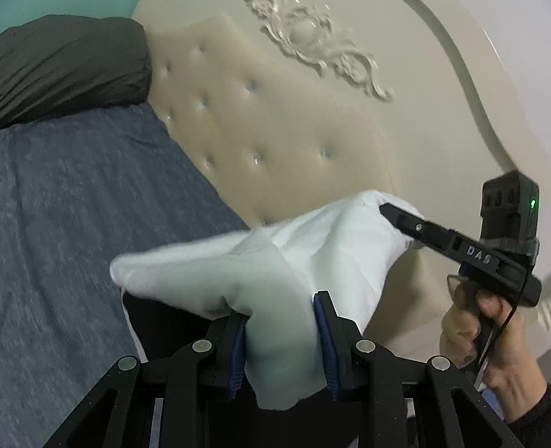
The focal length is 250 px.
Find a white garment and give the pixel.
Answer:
[281, 261]

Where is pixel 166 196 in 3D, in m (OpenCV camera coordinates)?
(-0.209, -0.053, 0.452)

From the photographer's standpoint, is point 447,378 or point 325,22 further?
point 325,22

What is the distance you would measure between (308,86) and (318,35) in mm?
94

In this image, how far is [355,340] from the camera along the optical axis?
7.8 cm

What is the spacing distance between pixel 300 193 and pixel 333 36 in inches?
10.48

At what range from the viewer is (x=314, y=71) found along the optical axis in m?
0.347

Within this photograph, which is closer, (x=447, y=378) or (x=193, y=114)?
(x=447, y=378)

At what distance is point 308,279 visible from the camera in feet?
0.433

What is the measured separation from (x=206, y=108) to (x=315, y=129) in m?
0.244

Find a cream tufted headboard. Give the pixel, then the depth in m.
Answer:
(281,122), 0.393 m

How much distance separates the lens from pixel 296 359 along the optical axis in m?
0.089

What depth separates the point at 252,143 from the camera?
1.431 feet

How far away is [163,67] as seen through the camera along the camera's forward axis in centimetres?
50.4

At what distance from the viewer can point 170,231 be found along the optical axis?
1.363 feet

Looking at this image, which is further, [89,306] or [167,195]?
[167,195]

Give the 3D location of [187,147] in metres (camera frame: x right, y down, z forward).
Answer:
(-0.202, -0.174, 0.537)

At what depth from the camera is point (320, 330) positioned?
89mm

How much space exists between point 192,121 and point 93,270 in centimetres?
36.5

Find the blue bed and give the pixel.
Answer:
(54, 216)
